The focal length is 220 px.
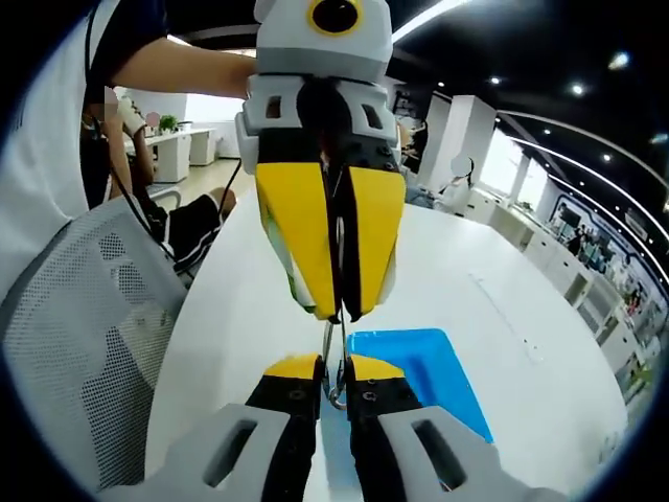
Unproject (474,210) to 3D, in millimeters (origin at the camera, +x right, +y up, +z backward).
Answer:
(2175, 721, -2968)

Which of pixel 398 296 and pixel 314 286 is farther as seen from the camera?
pixel 398 296

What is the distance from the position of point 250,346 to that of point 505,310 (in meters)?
0.505

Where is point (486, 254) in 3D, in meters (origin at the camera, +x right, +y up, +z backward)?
(0.510, 0.006, -0.629)

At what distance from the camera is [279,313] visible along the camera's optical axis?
0.899ft

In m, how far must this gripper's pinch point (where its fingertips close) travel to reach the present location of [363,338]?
0.086

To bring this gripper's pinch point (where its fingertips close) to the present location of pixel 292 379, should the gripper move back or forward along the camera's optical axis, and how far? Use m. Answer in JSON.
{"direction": "back", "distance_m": 0.045}

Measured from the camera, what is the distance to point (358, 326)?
0.285 m

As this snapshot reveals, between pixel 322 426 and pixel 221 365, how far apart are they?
121 mm

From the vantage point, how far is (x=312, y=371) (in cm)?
8.8

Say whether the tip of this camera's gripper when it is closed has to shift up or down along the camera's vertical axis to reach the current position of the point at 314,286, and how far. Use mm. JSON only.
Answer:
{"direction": "up", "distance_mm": 53}

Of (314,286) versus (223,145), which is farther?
(223,145)

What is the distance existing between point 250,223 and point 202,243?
16.44 inches

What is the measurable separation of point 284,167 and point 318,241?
29 millimetres

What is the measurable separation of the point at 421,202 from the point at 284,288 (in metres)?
2.092

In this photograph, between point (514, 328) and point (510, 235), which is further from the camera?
point (510, 235)

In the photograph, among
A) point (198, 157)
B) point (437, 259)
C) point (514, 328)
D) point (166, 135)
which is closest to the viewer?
point (514, 328)

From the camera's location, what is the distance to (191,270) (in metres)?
0.695

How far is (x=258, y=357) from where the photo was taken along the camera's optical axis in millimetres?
213

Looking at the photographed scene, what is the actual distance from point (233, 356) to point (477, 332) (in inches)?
14.66

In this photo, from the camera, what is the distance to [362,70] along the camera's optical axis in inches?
3.86

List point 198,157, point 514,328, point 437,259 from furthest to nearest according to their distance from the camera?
point 198,157 > point 437,259 > point 514,328

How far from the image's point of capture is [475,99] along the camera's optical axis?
2.763 m

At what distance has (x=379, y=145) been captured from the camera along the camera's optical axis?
0.087 metres

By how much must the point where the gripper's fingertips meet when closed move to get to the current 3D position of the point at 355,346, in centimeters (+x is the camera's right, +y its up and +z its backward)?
(1.5, -2.9, -8.4)

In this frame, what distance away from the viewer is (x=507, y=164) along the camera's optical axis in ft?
12.603

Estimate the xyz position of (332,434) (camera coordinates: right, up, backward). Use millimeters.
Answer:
(-3, -167, -158)
